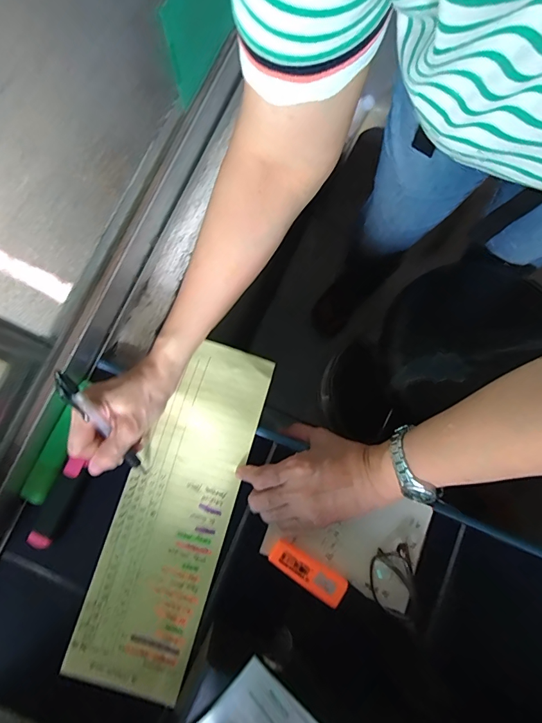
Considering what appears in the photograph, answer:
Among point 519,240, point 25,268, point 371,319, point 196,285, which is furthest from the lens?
point 25,268

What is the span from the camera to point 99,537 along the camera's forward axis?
38.7cm

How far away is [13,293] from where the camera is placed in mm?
1509

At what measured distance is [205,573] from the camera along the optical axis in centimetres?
38.3

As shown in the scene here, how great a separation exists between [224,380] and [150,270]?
0.156 metres

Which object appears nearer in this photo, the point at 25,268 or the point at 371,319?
the point at 371,319

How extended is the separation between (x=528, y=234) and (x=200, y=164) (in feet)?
1.697

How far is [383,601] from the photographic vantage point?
0.383 m

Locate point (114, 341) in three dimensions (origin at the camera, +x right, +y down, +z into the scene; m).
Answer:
(-0.172, -0.022, 0.443)

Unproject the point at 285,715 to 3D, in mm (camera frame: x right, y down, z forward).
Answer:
(10, 245, 279)

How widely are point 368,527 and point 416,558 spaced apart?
0.054 m

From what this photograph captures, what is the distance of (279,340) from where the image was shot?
3.953 ft

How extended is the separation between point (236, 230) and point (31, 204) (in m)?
1.649

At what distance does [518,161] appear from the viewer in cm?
24.8

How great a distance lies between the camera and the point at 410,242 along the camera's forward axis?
2.456 feet

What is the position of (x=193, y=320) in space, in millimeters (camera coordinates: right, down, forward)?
(-70, -37, 366)

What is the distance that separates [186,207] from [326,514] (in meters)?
0.373

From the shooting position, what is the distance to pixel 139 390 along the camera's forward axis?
353 mm

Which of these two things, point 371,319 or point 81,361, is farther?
point 371,319

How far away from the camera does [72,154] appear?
1.672 meters

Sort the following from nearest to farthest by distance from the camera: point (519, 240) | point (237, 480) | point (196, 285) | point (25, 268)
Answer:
point (196, 285) < point (237, 480) < point (519, 240) < point (25, 268)

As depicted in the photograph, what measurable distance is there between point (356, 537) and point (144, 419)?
0.232 metres

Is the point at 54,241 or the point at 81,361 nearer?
the point at 81,361
